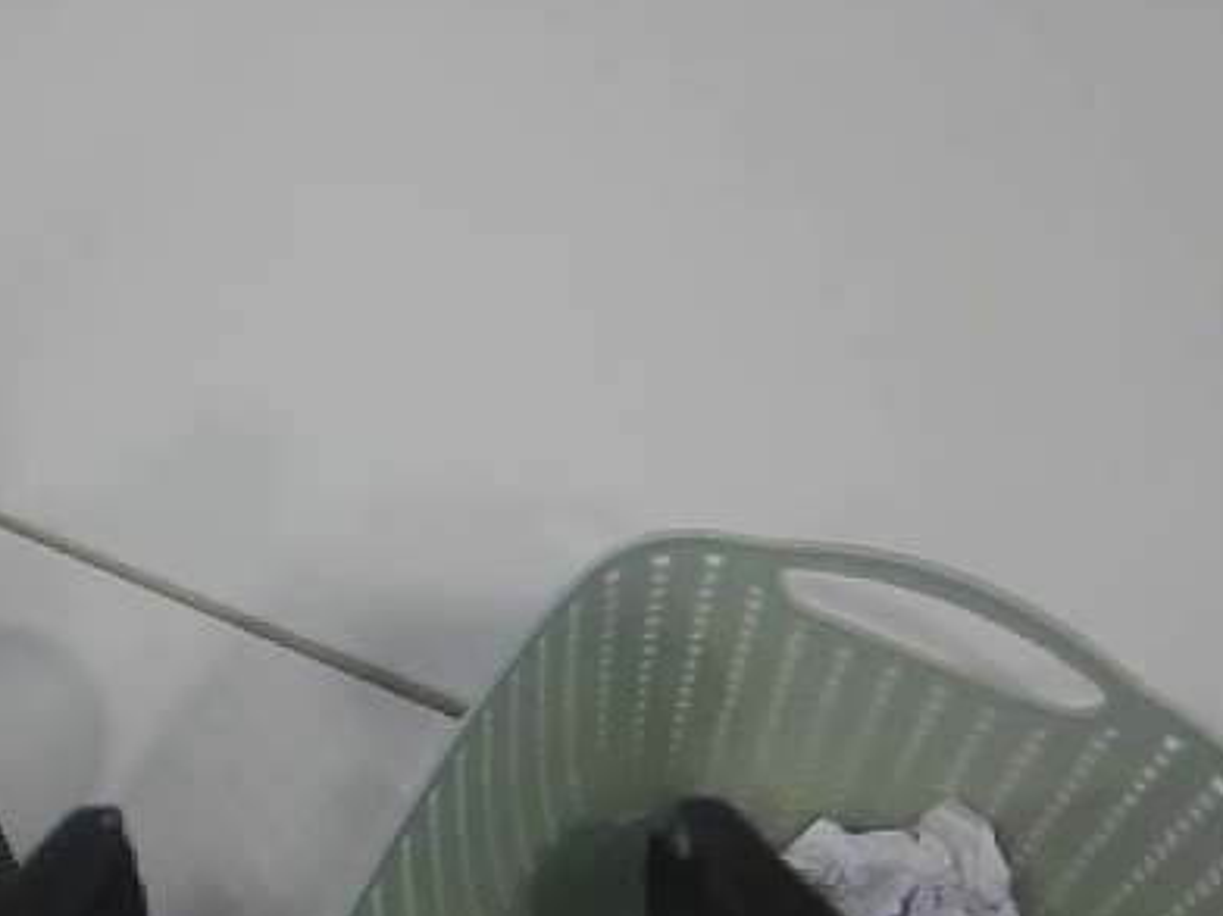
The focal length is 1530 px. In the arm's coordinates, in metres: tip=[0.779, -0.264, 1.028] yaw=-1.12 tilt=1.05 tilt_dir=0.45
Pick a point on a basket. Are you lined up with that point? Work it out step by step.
Basket: at (711, 745)
Where the gripper would land if lowered vertically: below the picture
Error right in the picture ≈ 0.085 m
Error up in the picture ≈ 0.128 m
Picture right, in the arm's axes = (cos(yaw), sin(yaw)) = (cos(-1.12), sin(-1.12)) = (0.436, -0.900)
Picture up, in the arm's axes = (-sin(yaw), cos(yaw)) = (0.900, 0.436)
Move = error right × picture right + error up × picture up = 0.085 × (0.436, -0.900) + 0.128 × (0.900, 0.436) = (0.152, -0.021) m
Goal = tip + move = (0.779, -0.264) + (0.152, -0.021) = (0.931, -0.285) m
Length of the move = √(0.152² + (-0.021)²) = 0.153 m
Lined up (within 0.02 m)? 0.153 ≥ 0.02, so no
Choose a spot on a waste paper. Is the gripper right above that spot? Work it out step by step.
Waste paper: at (911, 898)
Where the gripper would land if lowered vertically: below the picture
Error right in the picture ≈ 0.121 m
Error up in the picture ≈ 0.082 m
Picture right, in the arm's axes = (cos(yaw), sin(yaw)) = (cos(-1.12), sin(-1.12)) = (0.436, -0.900)
Picture up, in the arm's axes = (-sin(yaw), cos(yaw)) = (0.900, 0.436)
Move = error right × picture right + error up × picture up = 0.121 × (0.436, -0.900) + 0.082 × (0.900, 0.436) = (0.127, -0.073) m
Goal = tip + move = (0.779, -0.264) + (0.127, -0.073) = (0.906, -0.337) m
Length of the move = √(0.127² + (-0.073)²) = 0.146 m
Lined up (within 0.02 m)? 0.146 ≥ 0.02, so no
